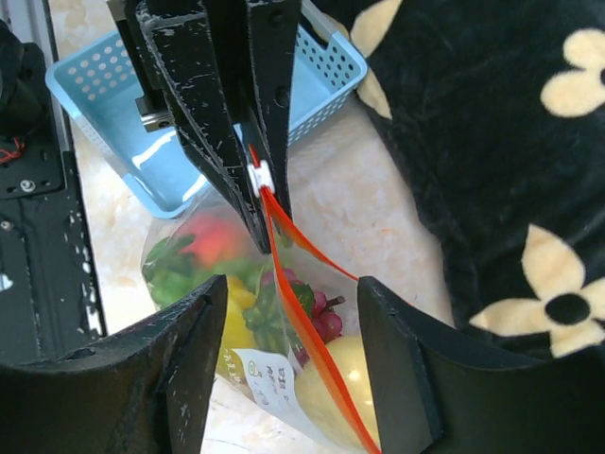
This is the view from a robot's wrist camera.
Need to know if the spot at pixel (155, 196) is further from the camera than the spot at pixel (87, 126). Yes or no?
yes
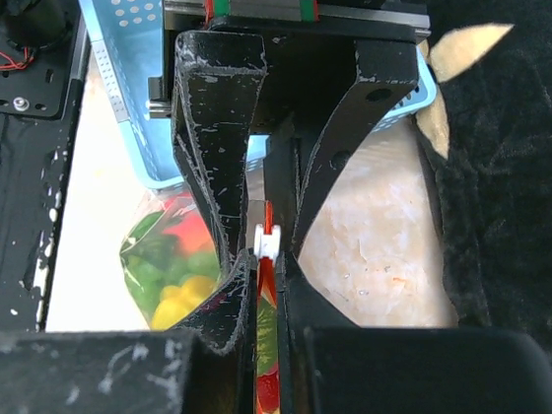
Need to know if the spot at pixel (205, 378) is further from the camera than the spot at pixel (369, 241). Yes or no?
no
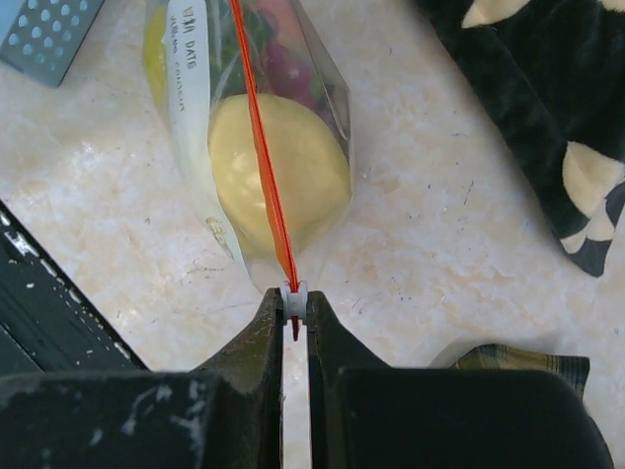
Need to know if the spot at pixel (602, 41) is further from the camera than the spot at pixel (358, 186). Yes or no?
no
